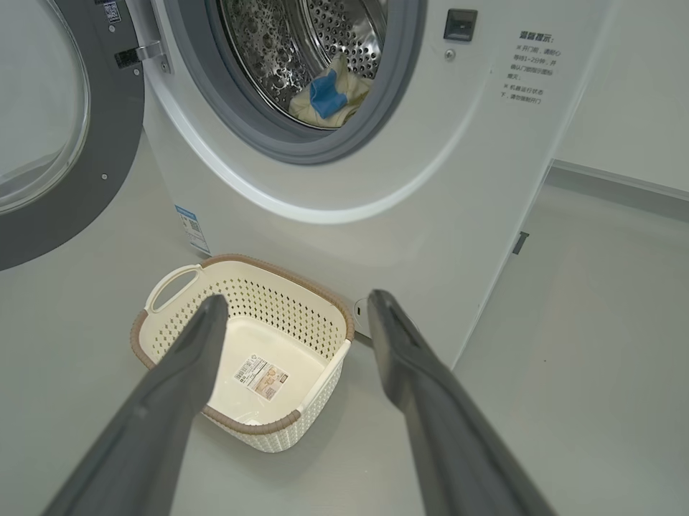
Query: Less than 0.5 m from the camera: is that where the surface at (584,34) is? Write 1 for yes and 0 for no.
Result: 1
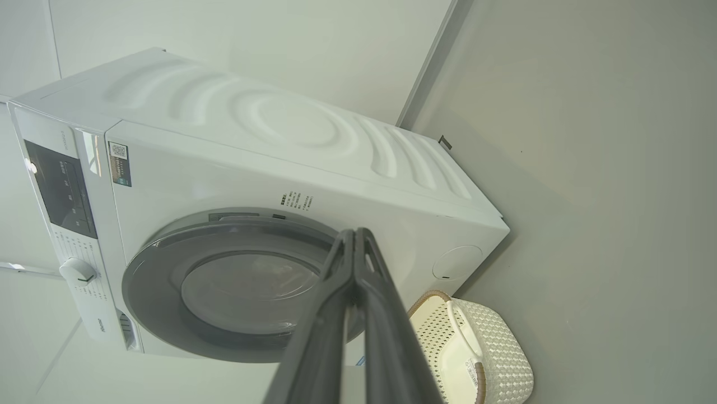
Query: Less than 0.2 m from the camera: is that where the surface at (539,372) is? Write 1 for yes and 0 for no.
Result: 0
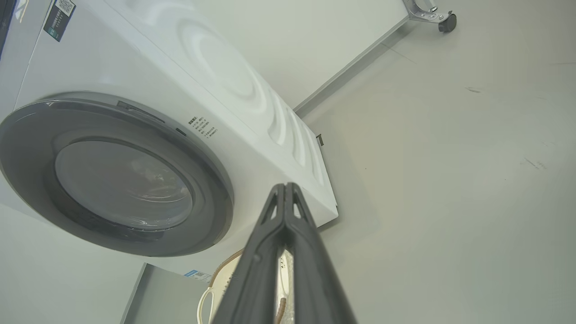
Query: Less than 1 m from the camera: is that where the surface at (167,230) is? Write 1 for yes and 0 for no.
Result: 1
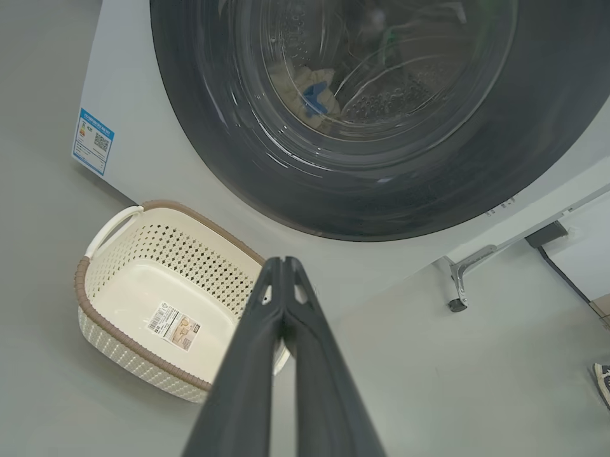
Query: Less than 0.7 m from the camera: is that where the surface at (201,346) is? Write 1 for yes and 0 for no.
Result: 1
